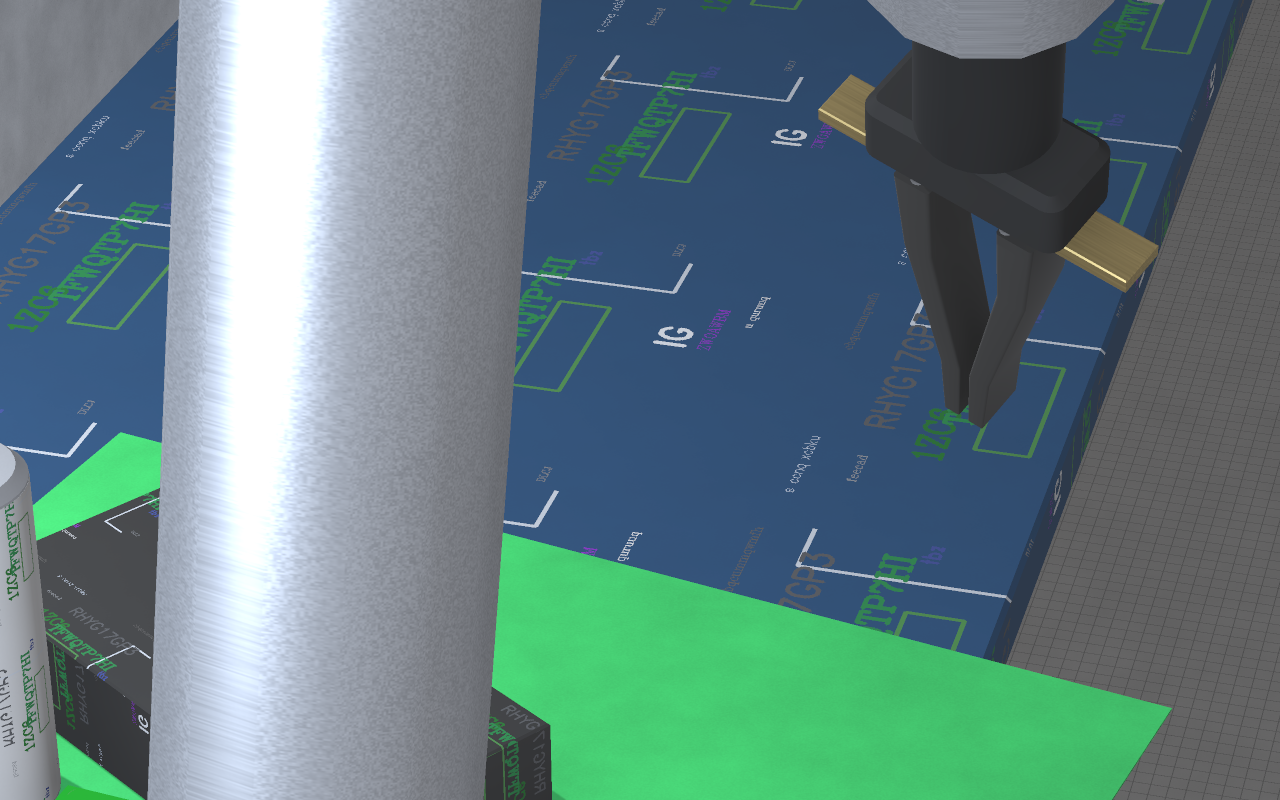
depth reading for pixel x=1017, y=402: 1.56 m
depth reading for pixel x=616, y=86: 1.82 m
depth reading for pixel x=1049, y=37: 1.09 m
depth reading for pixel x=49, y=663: 1.34 m
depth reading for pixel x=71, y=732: 1.35 m
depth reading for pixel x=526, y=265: 1.66 m
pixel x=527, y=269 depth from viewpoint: 1.66 m
